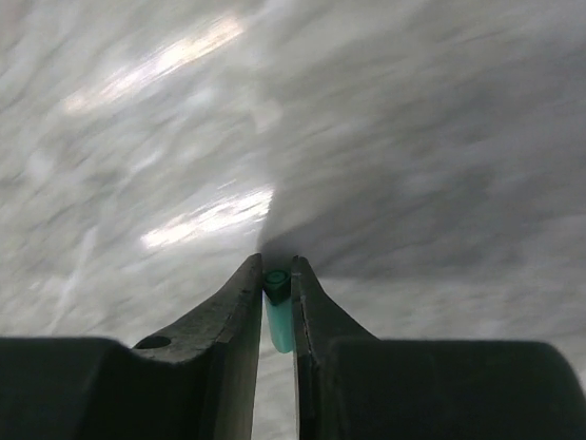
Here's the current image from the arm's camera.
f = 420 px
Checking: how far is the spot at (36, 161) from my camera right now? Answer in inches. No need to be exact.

Depth: 6 inches.

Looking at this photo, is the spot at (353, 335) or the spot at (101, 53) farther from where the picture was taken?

the spot at (101, 53)

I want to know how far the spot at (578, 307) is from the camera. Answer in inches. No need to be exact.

6 inches, roughly.

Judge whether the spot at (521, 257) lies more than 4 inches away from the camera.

Yes

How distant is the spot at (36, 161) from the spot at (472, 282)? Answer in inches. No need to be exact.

Somewhere around 6 inches.

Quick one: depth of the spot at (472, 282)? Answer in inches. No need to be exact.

Maybe 6 inches.

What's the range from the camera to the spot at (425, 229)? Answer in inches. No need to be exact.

I'd estimate 5 inches.

